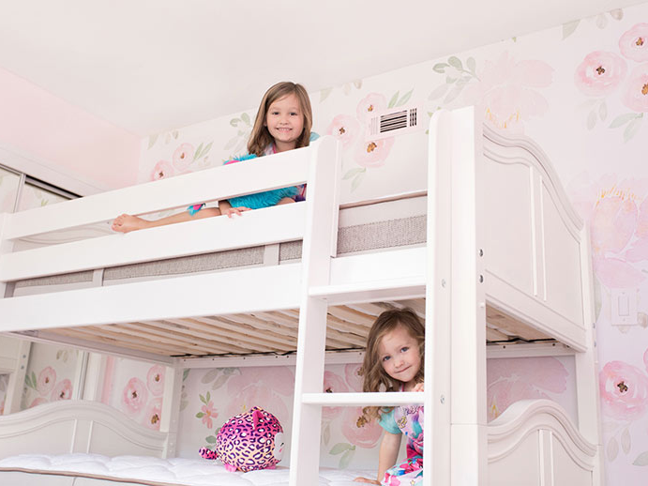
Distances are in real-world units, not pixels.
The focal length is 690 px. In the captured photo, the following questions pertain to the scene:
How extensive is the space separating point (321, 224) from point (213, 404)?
1.55m

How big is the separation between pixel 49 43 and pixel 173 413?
1551 millimetres

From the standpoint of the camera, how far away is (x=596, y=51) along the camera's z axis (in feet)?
7.54

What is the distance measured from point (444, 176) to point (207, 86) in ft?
5.96

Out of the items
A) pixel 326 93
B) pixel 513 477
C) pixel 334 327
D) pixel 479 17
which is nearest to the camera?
pixel 513 477

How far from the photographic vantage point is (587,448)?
182cm

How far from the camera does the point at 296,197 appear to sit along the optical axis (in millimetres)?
1934

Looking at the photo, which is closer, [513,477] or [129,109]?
[513,477]

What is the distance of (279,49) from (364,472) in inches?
61.0

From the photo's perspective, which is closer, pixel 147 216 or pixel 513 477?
pixel 513 477

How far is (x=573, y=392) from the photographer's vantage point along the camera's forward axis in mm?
2069

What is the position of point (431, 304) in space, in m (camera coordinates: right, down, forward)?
(0.20, 0.11, 1.25)

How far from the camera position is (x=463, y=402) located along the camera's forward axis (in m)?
1.22

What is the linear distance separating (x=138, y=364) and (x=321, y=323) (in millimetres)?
1855

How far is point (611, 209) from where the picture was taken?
2.14m

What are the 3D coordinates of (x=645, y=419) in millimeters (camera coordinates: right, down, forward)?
(903, 497, 1946)

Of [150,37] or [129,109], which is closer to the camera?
[150,37]

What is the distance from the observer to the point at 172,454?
2.79m

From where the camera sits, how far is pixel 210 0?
2.33m

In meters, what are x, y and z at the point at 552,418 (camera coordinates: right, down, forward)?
(0.52, 0.40, 1.56)

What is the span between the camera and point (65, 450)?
2.48 metres

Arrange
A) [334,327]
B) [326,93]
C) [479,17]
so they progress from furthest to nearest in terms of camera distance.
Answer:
[326,93], [479,17], [334,327]

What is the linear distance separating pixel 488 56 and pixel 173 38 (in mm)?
1172
